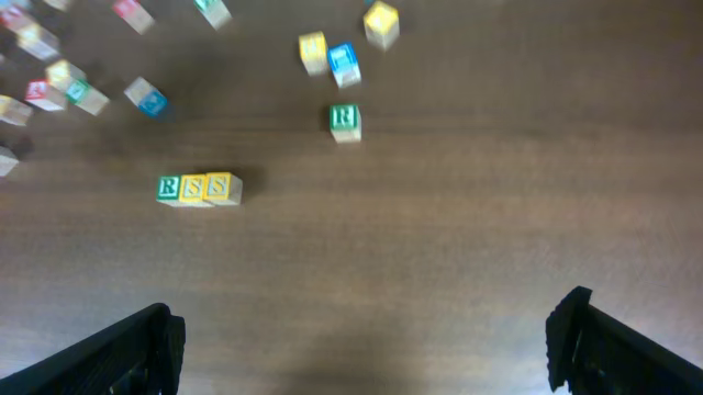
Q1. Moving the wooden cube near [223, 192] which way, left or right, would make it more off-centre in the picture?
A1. left

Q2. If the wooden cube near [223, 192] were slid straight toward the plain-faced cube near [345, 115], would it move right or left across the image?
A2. right

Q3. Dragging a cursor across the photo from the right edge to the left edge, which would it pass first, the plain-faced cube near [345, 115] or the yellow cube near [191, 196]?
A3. the plain-faced cube

